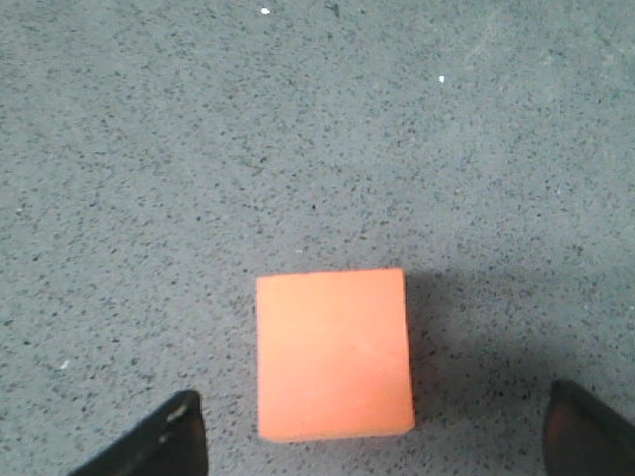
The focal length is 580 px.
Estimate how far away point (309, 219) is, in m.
0.31
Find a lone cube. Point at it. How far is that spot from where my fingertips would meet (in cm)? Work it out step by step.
Where the fingertips would meet: pixel (388, 430), depth ≈ 11.7 cm
Lone cube: pixel (335, 355), depth ≈ 22.5 cm
Forward = object depth − fingertip depth = 22.5 − 11.7 = 10.8 cm
Right of the fingertips ≈ -1.7 cm
Down from the fingertips ≈ 0.1 cm
Distance = √(forward² + right² + down²) = √(10.8² + (-1.7)² + 0.1²) = 10.9 cm
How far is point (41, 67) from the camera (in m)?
0.33
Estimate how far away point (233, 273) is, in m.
0.30
